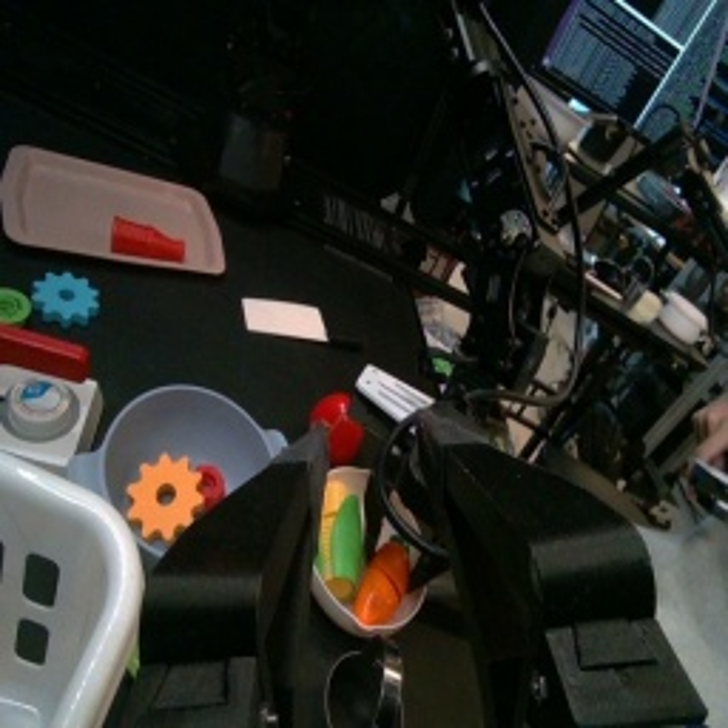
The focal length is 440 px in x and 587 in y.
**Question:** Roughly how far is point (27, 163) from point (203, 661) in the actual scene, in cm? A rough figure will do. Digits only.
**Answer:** 59

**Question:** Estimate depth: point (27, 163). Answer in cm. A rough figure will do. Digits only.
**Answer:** 50

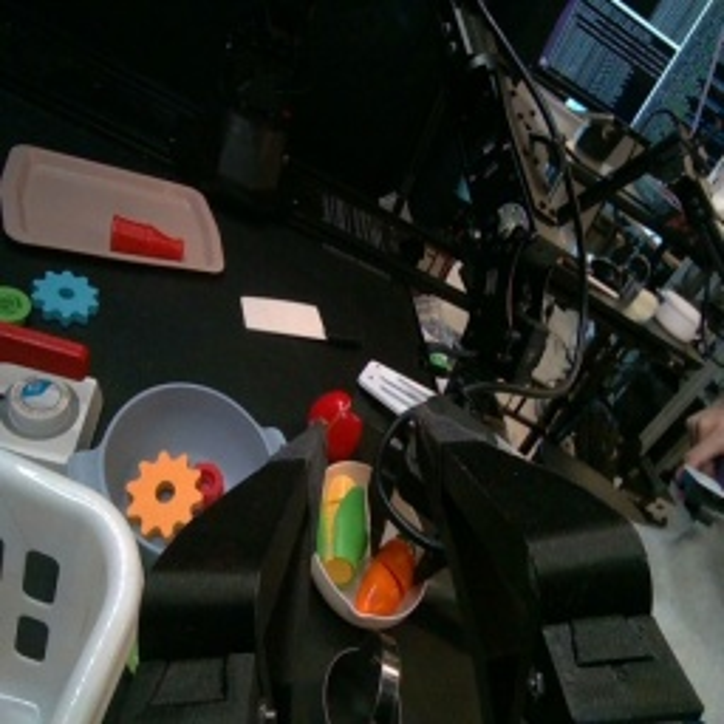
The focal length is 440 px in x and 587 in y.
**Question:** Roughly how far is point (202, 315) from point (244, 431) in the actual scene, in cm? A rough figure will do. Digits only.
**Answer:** 18

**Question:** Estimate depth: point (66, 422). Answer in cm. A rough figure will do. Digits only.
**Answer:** 31

